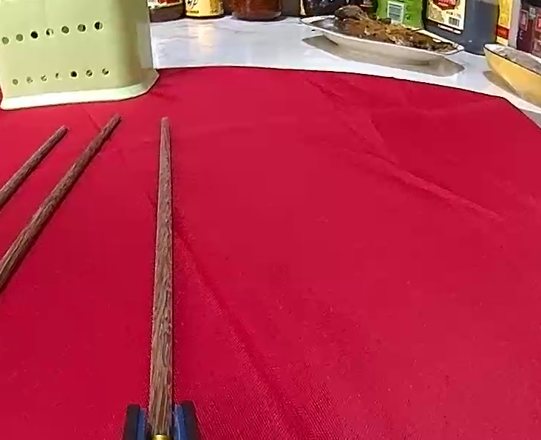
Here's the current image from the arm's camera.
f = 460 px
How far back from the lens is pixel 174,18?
753 millimetres
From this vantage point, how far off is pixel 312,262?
193 millimetres
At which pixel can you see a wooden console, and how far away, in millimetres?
can't see any wooden console
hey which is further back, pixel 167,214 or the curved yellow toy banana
can't see any curved yellow toy banana
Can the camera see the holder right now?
yep
